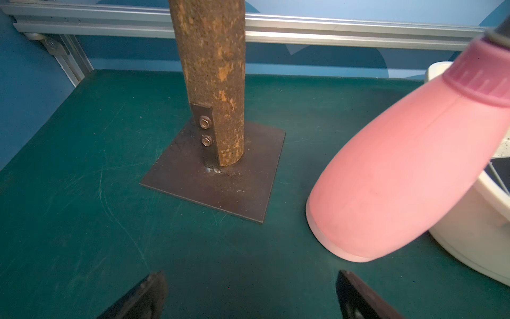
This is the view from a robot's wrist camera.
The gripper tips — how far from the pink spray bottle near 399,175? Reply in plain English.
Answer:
The gap from the gripper tips to the pink spray bottle near 399,175 is around 9.5 centimetres.
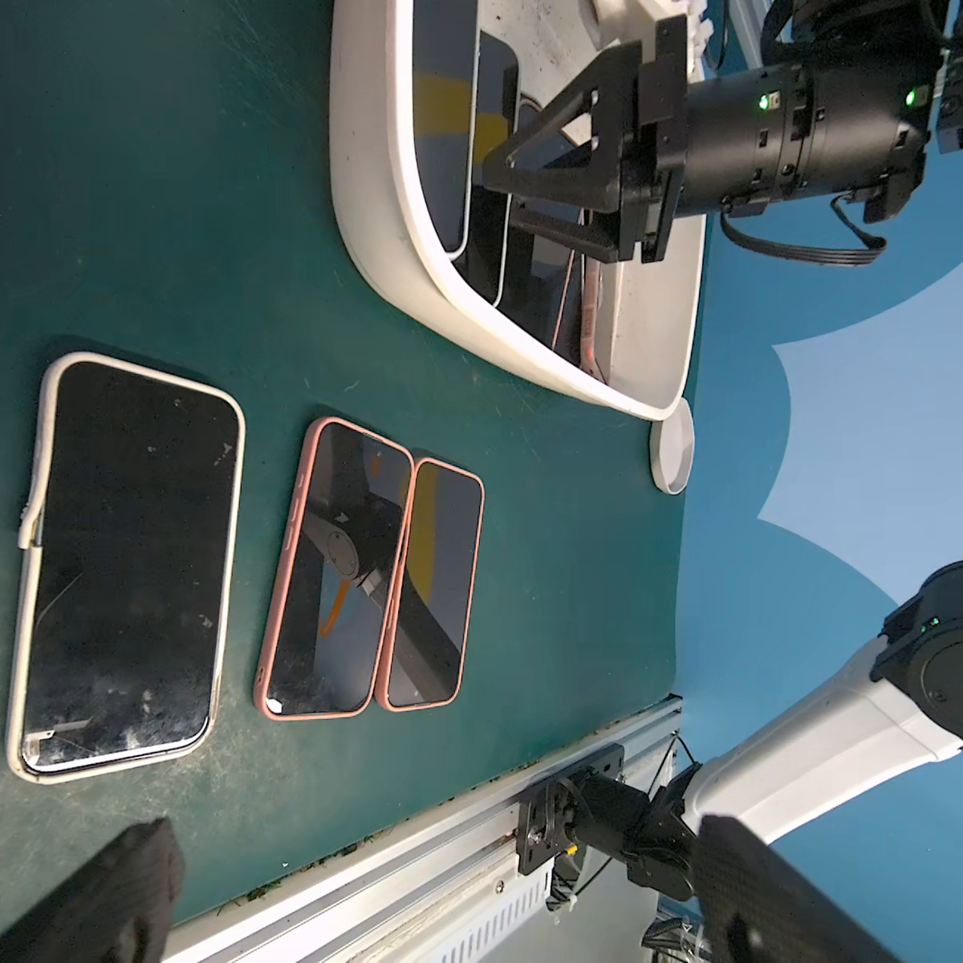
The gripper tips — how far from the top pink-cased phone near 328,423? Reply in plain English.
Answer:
The gap from the gripper tips to the top pink-cased phone near 328,423 is around 21.3 centimetres.
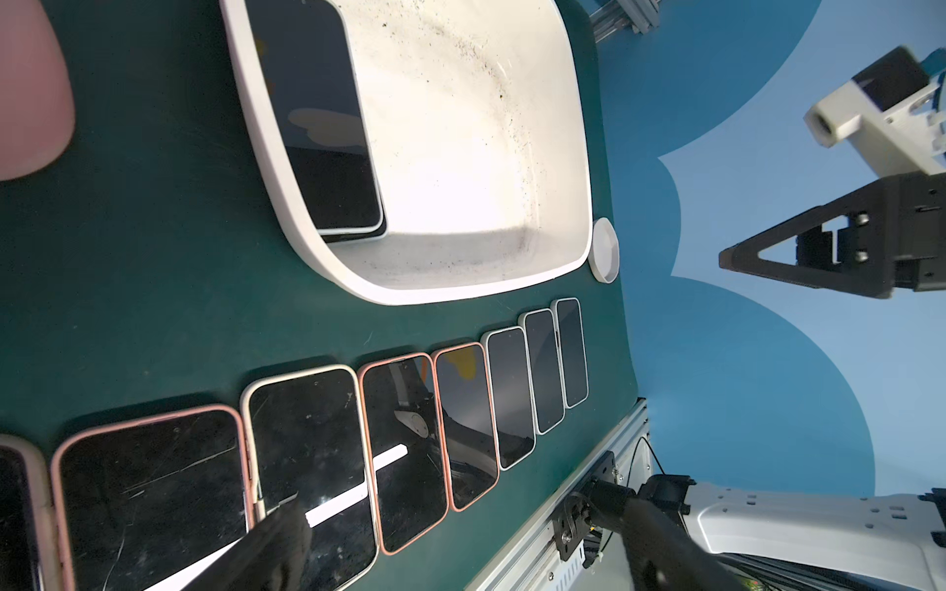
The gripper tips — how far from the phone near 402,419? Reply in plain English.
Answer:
The gap from the gripper tips to the phone near 402,419 is around 19.8 centimetres.
